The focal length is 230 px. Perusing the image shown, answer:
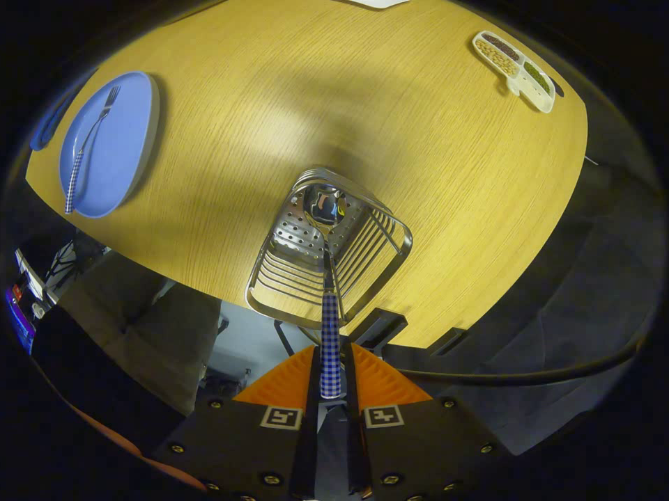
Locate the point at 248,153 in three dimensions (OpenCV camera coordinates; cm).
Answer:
(-7.9, -10.4, 18.4)

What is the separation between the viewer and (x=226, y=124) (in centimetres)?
16.4

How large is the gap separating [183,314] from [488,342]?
0.95 m

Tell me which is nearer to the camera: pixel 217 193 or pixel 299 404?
pixel 299 404

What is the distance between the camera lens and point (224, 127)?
165 mm

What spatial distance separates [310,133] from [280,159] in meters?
0.04

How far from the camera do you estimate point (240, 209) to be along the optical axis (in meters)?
0.21

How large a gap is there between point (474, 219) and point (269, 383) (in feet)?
0.91

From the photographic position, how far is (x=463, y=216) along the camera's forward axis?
0.24 metres

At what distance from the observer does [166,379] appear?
0.25 meters

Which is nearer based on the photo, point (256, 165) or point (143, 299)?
point (256, 165)

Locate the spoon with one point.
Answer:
(327, 278)

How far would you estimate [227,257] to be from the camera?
238 mm

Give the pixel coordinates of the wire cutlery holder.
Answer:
[281,275]

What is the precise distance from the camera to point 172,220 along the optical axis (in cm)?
20.5

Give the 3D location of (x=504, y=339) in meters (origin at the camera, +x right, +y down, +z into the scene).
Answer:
(0.600, 0.349, 0.577)

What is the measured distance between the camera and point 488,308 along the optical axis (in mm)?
334

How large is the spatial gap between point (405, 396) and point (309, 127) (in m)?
0.23

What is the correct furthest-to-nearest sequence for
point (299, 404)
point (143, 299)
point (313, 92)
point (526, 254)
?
point (143, 299)
point (526, 254)
point (313, 92)
point (299, 404)
